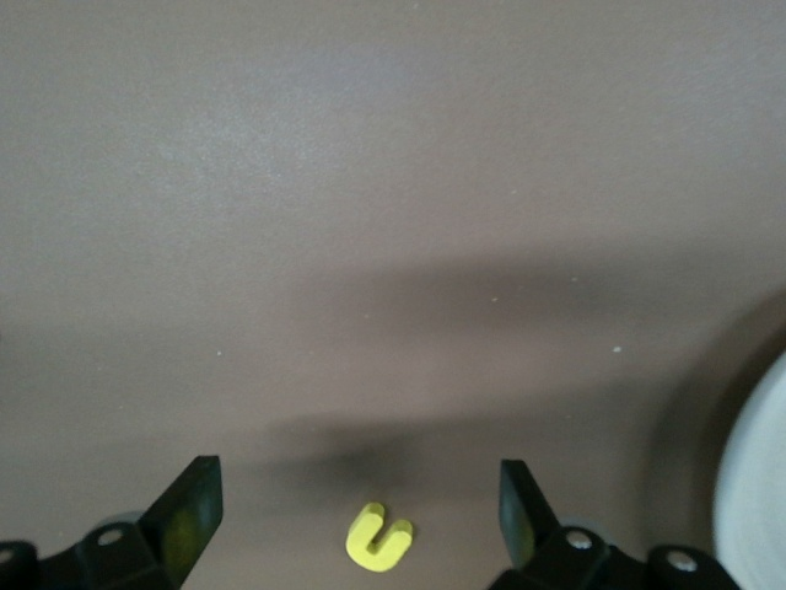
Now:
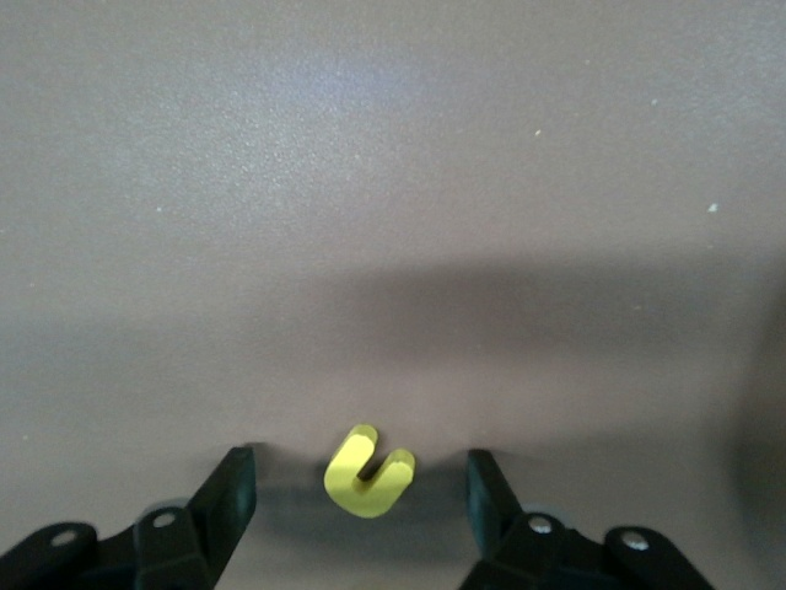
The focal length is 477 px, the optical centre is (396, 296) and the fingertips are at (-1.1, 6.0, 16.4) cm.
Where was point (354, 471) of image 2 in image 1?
[368, 538]
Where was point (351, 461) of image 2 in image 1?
[366, 532]
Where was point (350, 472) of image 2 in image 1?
[365, 539]
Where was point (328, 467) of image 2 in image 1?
[349, 536]
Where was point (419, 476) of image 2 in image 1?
[415, 538]
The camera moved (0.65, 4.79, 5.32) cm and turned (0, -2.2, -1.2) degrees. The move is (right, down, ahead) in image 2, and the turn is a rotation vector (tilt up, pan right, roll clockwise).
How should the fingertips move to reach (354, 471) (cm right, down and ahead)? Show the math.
In image 1: (368, 538)
Lens distortion: small
With the camera's turn undone = (368, 538) rotated by (0, 2.2, 1.2) degrees = (381, 537)
Disparity in y = 537 - 471 = 66 px
Pixels from centre = 537 - 296 = 241 px
Depth = (focal length * move down - pixels from centre * move ahead) / disparity = (477 * 4.79 - 241 * 5.32) / 66 = (2284.83 - 1282.12) / 66 = 1002.71 / 66 = 15.2 cm
Right of the camera = (x - centre x) * depth / focal length = (354 - 396) * 15.2 / 477 = -1.3 cm
Down from the camera = (y - centre y) * depth / focal length = (471 - 296) * 15.2 / 477 = 5.6 cm
Offset = (right, down, depth) - fingertips = (-1.3, 5.6, 15.2) - (-1.1, 6.0, 16.4) = (-0.2, -0.4, -1.2) cm
Would the fingertips close on that exact spot? yes
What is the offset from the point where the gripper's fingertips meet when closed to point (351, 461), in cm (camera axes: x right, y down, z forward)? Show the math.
In image 1: (366, 532)
Lens distortion: small
With the camera's turn undone = (366, 532) rotated by (0, 2.2, 1.2) degrees = (379, 531)
Disparity in y = 531 - 461 = 70 px
Pixels from centre = 531 - 296 = 235 px
Depth = (focal length * move down - pixels from centre * move ahead) / disparity = (477 * 4.79 - 235 * 5.32) / 70 = (2284.83 - 1250.2) / 70 = 1034.63 / 70 = 14.8 cm
Right of the camera = (x - centre x) * depth / focal length = (351 - 396) * 14.8 / 477 = -1.4 cm
Down from the camera = (y - centre y) * depth / focal length = (461 - 296) * 14.8 / 477 = 5.1 cm
Offset = (right, down, depth) - fingertips = (-1.4, 5.1, 14.8) - (-1.1, 6.0, 16.4) = (-0.3, -0.9, -1.6) cm
Would the fingertips close on that exact spot? maybe
